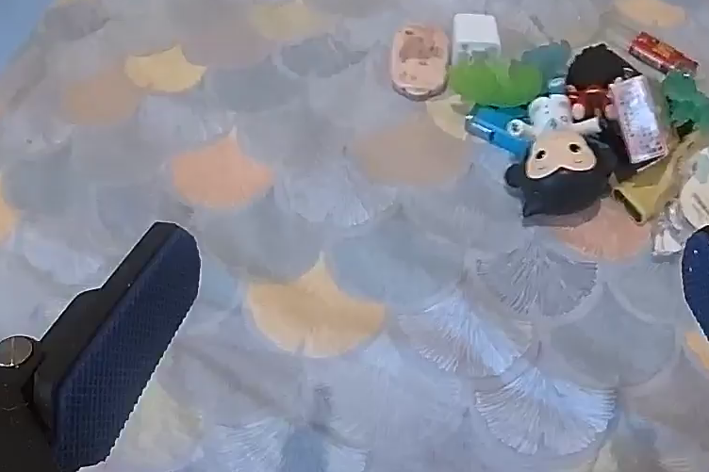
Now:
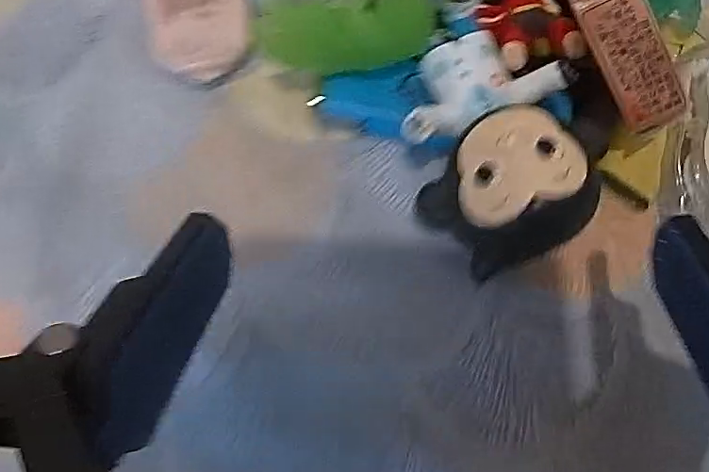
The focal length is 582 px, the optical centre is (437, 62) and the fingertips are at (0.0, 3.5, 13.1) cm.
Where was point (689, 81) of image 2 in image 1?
[694, 159]
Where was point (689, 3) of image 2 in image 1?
[708, 115]
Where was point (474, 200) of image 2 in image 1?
[531, 166]
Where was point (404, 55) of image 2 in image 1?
[521, 102]
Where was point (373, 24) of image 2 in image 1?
[509, 81]
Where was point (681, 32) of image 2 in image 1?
[700, 133]
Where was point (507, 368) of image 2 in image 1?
[527, 273]
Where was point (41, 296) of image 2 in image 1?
[292, 166]
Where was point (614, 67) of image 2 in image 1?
[625, 122]
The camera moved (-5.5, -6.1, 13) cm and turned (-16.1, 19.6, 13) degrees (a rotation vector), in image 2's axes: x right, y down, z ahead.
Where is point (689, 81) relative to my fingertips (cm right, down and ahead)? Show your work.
Same point in image 1: (694, 159)
Lens distortion: large, but it mostly cancels out here
Corrected for the turn = (694, 159) rotated by (16.1, -19.6, -13) degrees = (477, -41)
Disparity in x = 477 − 689 = -212 px
Pixels from centre = 477 − 437 = 40 px
Depth = (focal length × move right − pixels from centre × move ahead) / disparity = (582 × (-5.5) − 40 × 13) / (-212) = (-3201 − 520) / (-212) = -3721 / (-212) = 17.6 cm
Right of the camera ≈ 8.1 cm
Down from the camera ≈ 0.6 cm
Offset = (right, down, depth) − fingertips = (8.1, 0.6, 17.6) − (0.0, 3.5, 13.1) = (8.1, -2.9, 4.5) cm
If I closed now, would that point be between the fingertips? no
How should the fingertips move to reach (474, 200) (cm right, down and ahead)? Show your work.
Same point in image 1: (531, 166)
Lens distortion: small
Corrected for the turn = (531, 166) rotated by (16.1, -19.6, -13) degrees = (333, 0)
Disparity in y = 0 − 200 = -200 px
Pixels from centre = 0 − 62 = -62 px
Depth = (focal length × move down − pixels from centre × move ahead) / disparity = (582 × (-6.1) − (-62) × 13) / (-200) = (-3550.2 − (-806)) / (-200) = -2744.2 / (-200) = 13.7 cm
Right of the camera = (x − centre x) × depth / focal length = (474 − 437) × 13.7 / 582 = 0.9 cm
Down from the camera = (y − centre y) × depth / focal length = (200 − 62) × 13.7 / 582 = 3.2 cm
Offset = (right, down, depth) − fingertips = (0.9, 3.2, 13.7) − (0.0, 3.5, 13.1) = (0.9, -0.3, 0.6) cm
If I closed now, would that point be between the fingertips? maybe
